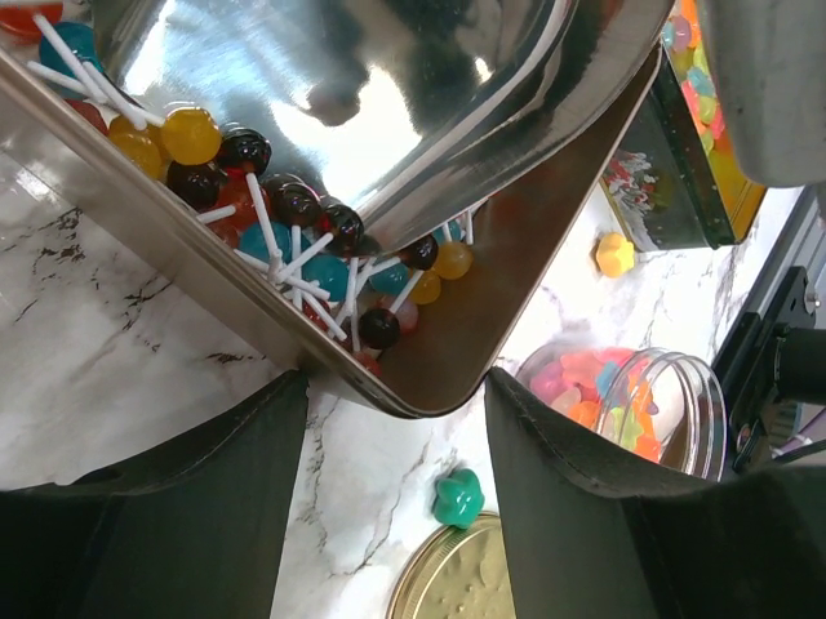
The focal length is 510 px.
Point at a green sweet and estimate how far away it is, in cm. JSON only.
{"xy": [457, 497], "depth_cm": 20.5}
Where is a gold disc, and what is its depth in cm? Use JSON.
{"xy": [452, 580], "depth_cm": 20.4}
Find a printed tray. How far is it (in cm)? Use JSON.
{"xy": [665, 194], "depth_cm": 25.4}
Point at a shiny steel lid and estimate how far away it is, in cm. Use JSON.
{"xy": [387, 103], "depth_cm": 16.9}
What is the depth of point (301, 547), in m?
0.17
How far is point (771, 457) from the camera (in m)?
0.43
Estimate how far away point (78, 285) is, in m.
0.13
